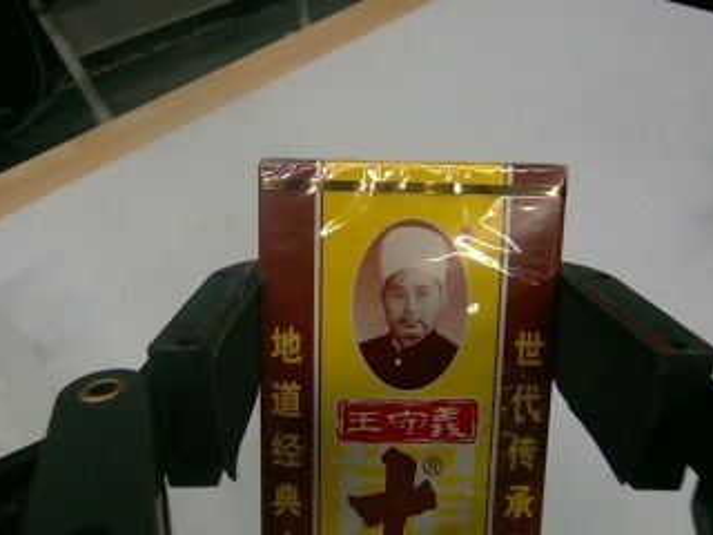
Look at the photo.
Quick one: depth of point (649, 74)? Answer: Approx. 13.6 in.
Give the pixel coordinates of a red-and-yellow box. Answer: (411, 360)
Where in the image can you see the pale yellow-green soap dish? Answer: This image doesn't seem to have a pale yellow-green soap dish in it.
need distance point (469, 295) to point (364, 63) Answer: Approx. 14.0 in.
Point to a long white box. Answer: I don't see a long white box.
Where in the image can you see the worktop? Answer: (669, 134)
